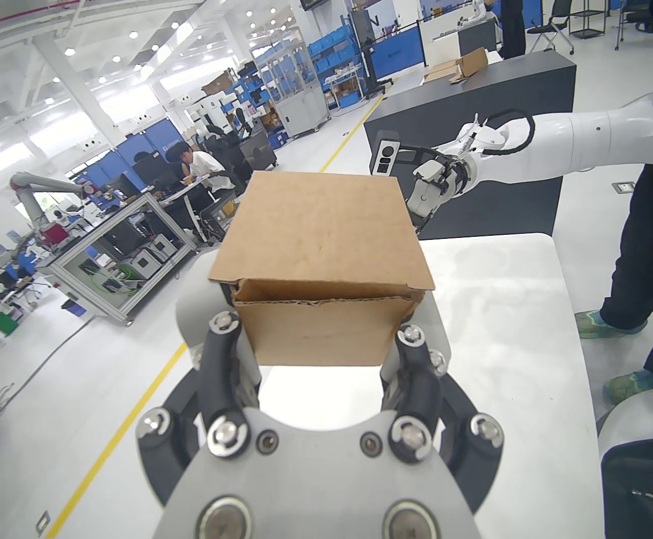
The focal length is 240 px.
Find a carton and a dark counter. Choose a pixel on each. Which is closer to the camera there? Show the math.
Carton: at (322, 265), depth ≈ 9.5 cm
Dark counter: at (503, 206), depth ≈ 106.7 cm
Compare the depths: 9.5 < 106.7
Closer: carton
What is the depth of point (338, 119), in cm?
554.4
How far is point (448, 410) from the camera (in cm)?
8.0
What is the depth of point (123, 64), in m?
5.026
